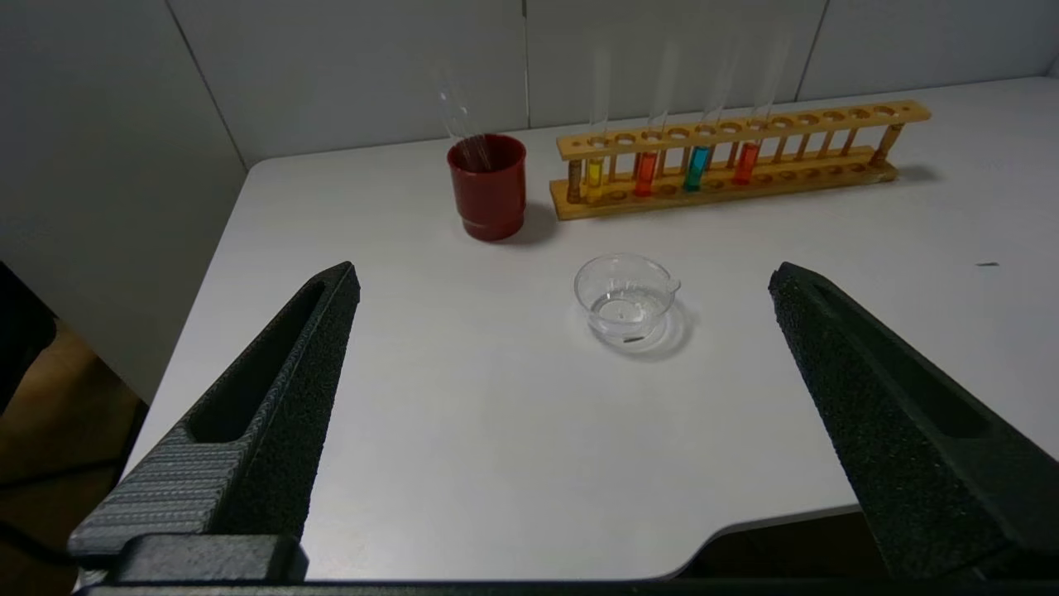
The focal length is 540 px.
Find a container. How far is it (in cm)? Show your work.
Position in the image: (626, 300)
Edge pixels: (603, 338), (639, 255)
Apparent size = √((639 - 603)² + (338 - 255)²) = 90 px
Actual size ≈ 8.8 cm
Depth = focal length · actual size / apparent size = 540 · 8.8 / 90 = 52.8 cm
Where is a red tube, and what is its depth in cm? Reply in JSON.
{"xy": [644, 173], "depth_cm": 58.8}
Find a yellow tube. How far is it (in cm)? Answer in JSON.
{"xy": [594, 173], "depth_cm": 58.4}
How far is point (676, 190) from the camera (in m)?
0.609
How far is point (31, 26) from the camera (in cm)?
60.9
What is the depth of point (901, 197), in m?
0.596
